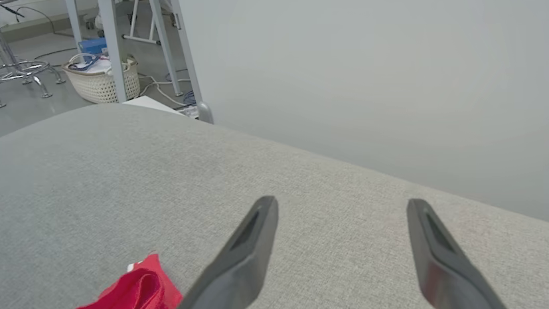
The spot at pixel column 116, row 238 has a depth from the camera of 34 cm.
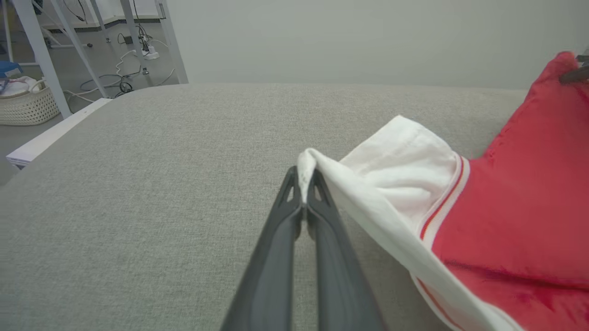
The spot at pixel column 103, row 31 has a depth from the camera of 205 cm.
